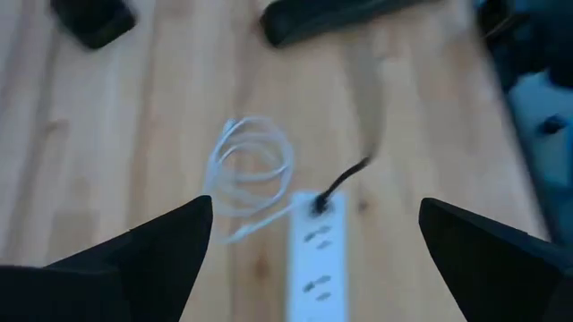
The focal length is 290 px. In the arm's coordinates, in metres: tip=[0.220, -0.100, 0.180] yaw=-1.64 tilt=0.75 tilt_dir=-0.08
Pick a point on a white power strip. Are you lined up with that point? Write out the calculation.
White power strip: at (317, 263)
Where the gripper would land, going straight down: (297, 259)
Gap right in the picture ≈ 0.019 m
Gap up in the picture ≈ -0.004 m
Picture right, in the arm's axes = (cos(yaw), sin(yaw)) = (cos(-1.64), sin(-1.64)) = (-0.069, -0.998)
Picture up, in the arm's axes = (-sin(yaw), cos(yaw)) = (0.998, -0.069)
Move = gap right · picture right + gap up · picture up = 0.019 · (-0.069, -0.998) + (-0.004) · (0.998, -0.069) = (-0.005, -0.019) m
New position = tip + move = (0.220, -0.100) + (-0.005, -0.019) = (0.215, -0.119) m
Distance to move = √((-0.005)² + (-0.019)²) = 0.01965 m
Lined up (within 0.02 m)? 0.01965 < 0.02, so yes
